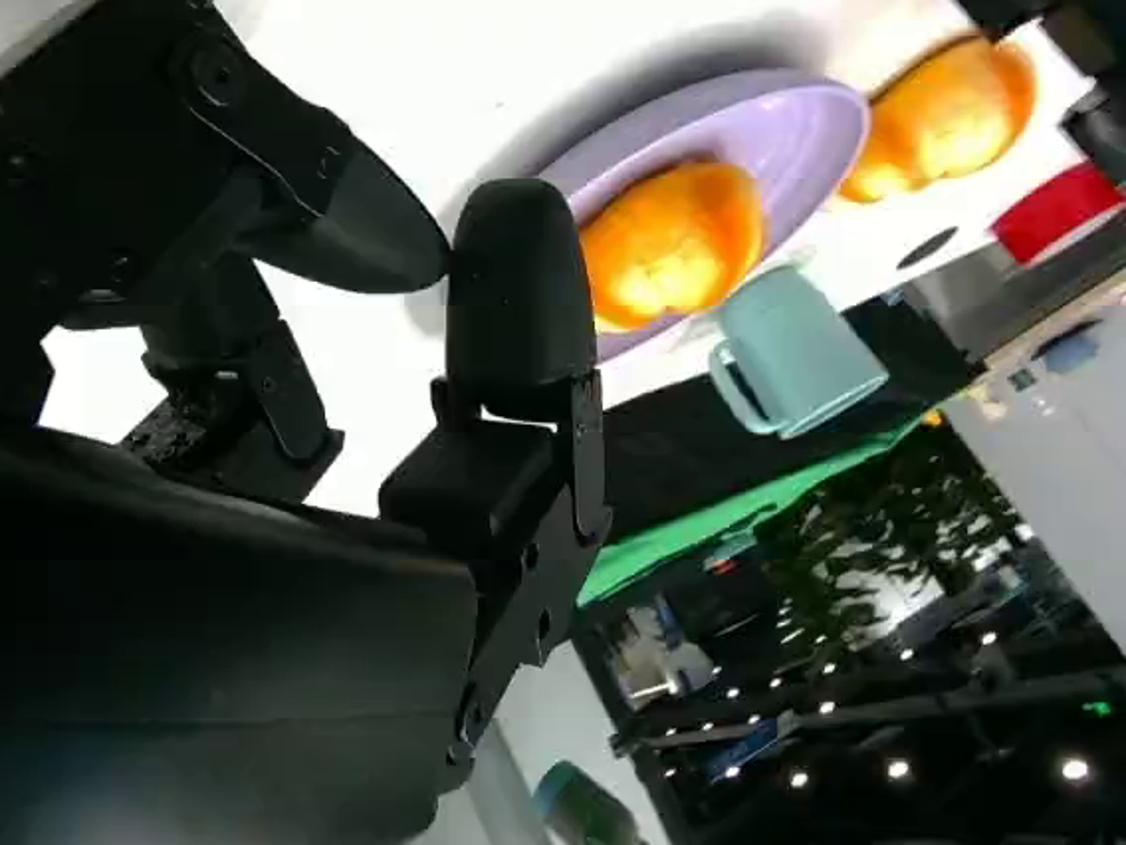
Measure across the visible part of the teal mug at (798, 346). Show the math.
Real span ≈ 9.2 cm
Edges: (727, 403), (839, 314)
Span in pixels = √((839 − 727)² + (403 − 314)²) = 143 px
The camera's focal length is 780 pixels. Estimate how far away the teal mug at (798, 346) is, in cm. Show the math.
Distance from the camera = focal length × real span ÷ span in pixels = 780 × 9.2 ÷ 143 = 50.2 cm
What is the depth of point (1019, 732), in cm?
361.5
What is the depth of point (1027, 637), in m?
3.720
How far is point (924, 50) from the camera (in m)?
0.334
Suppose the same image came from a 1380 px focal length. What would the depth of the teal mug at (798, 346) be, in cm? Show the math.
Distance from the camera = focal length × real span ÷ span in pixels = 1380 × 9.2 ÷ 143 = 88.8 cm
